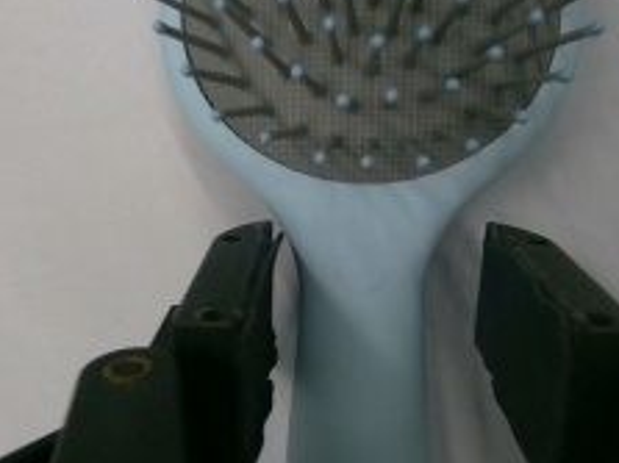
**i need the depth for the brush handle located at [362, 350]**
The camera sees the brush handle located at [362, 350] at a depth of 3.4 in.

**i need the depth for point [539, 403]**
The camera sees point [539, 403] at a depth of 2.9 in.

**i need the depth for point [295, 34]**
The camera sees point [295, 34] at a depth of 3.2 in.

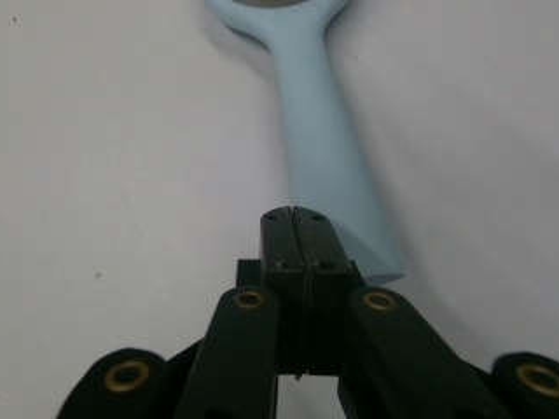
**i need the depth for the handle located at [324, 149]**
The camera sees the handle located at [324, 149] at a depth of 5.2 in.

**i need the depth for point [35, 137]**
The camera sees point [35, 137] at a depth of 6.2 in.

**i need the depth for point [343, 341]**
The camera sees point [343, 341] at a depth of 3.0 in.

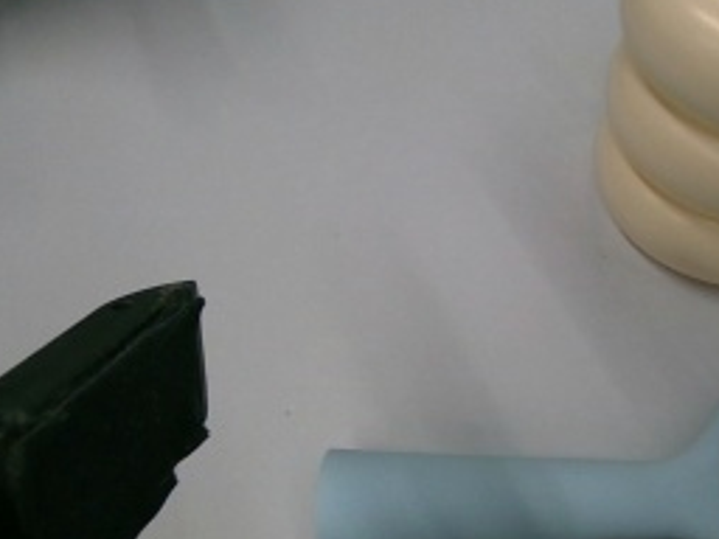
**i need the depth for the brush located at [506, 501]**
The camera sees the brush located at [506, 501] at a depth of 6.4 in.

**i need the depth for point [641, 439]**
The camera sees point [641, 439] at a depth of 7.1 in.

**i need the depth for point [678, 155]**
The camera sees point [678, 155] at a depth of 6.5 in.

